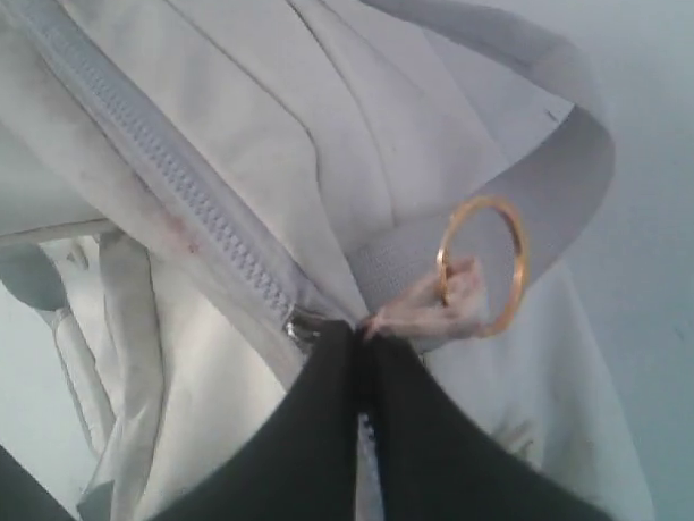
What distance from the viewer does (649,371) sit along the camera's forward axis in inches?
8.80

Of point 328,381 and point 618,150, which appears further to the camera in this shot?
point 618,150

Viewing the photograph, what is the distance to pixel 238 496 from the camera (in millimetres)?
64

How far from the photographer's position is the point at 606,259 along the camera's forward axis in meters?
0.226

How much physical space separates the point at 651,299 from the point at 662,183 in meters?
0.045

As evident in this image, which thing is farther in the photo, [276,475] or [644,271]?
[644,271]

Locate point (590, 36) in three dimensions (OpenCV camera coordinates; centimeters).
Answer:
(9.6, -8.9, 21.9)

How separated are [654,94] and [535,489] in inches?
7.69

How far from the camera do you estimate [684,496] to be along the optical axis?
0.221m

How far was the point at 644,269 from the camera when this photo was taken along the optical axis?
0.219 m

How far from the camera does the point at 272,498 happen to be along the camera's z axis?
64 mm

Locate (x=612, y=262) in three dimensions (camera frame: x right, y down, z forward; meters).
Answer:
(0.106, 0.001, 0.225)

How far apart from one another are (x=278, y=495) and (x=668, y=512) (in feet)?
0.728

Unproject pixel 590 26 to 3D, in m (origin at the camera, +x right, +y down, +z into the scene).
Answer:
(0.096, -0.093, 0.219)

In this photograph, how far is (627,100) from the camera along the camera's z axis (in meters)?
0.214

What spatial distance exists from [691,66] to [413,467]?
7.90 inches

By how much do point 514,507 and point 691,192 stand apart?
191 millimetres

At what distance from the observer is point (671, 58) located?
0.672 feet

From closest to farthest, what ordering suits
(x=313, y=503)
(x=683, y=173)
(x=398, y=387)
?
(x=313, y=503) → (x=398, y=387) → (x=683, y=173)

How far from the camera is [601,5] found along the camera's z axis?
216 mm

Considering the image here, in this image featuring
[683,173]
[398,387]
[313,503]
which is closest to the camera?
[313,503]

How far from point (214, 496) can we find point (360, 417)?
0.043 m

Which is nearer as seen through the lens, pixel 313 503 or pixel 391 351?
pixel 313 503
